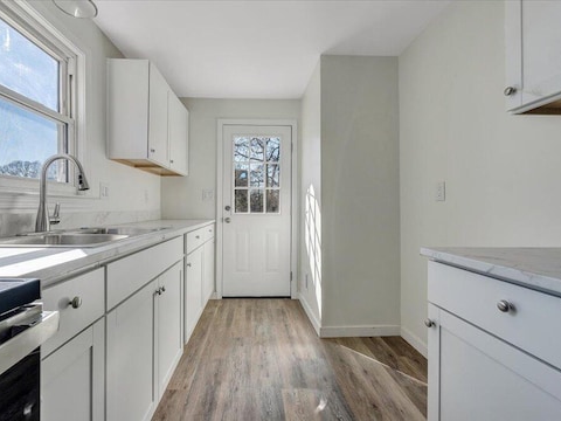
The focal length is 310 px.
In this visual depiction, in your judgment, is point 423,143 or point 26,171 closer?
point 26,171

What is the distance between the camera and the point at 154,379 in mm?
1443

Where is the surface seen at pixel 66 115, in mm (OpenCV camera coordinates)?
(-1339, -593, 1830)

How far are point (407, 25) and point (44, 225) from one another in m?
2.52

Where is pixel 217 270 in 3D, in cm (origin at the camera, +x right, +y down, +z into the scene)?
(-73, 69, 348)

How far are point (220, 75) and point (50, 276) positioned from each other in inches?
106

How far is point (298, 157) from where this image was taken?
3562 millimetres

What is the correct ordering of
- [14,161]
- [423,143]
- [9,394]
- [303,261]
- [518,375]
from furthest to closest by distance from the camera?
[303,261], [423,143], [14,161], [518,375], [9,394]

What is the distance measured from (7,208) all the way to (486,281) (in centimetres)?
180

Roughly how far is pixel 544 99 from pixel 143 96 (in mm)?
2260

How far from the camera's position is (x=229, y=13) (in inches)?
77.6

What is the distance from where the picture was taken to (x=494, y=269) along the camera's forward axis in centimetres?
80

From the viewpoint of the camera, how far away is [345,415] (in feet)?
5.05

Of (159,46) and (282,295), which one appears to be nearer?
(159,46)

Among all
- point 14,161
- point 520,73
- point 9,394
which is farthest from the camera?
point 14,161

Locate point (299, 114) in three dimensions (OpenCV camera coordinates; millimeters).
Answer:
(209, -1119, 3597)

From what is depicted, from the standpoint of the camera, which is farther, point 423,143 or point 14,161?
point 423,143

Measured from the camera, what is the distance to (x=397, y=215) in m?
2.57

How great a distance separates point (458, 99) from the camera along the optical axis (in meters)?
1.89

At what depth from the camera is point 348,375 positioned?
75.2 inches

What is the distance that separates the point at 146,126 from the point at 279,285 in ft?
7.32

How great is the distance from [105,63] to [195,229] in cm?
140

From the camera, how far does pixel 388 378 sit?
1.90 meters
